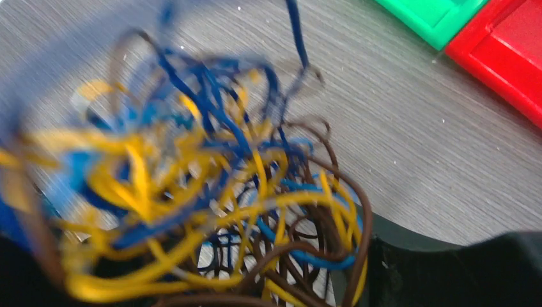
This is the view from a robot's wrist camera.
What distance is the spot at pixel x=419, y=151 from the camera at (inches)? 9.0 inches
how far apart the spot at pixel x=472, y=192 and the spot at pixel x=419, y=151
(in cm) 5.0 centimeters
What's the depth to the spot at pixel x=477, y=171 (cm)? 21.7 centimeters
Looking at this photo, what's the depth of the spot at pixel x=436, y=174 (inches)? 8.8 inches
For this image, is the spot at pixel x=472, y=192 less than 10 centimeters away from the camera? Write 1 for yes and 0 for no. 0
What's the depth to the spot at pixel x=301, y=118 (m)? 0.254 meters
